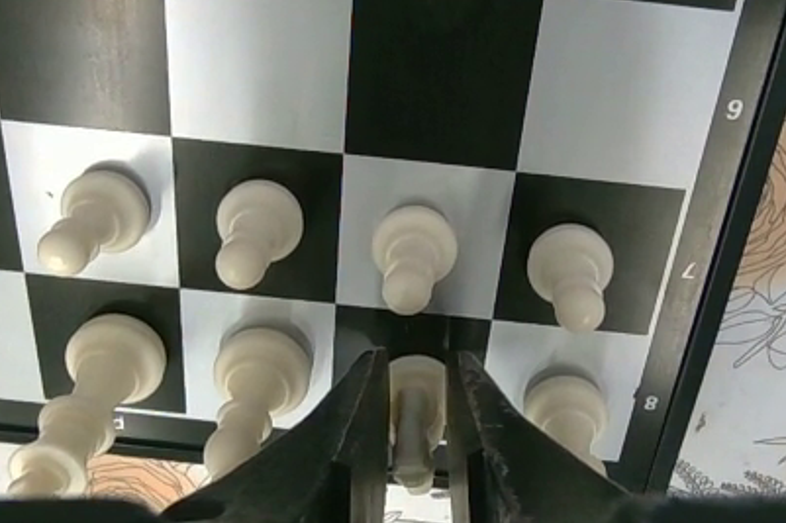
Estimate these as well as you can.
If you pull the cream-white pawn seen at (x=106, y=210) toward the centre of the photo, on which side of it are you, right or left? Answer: Right
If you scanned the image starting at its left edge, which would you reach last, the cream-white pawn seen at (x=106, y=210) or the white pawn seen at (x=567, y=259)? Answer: The white pawn
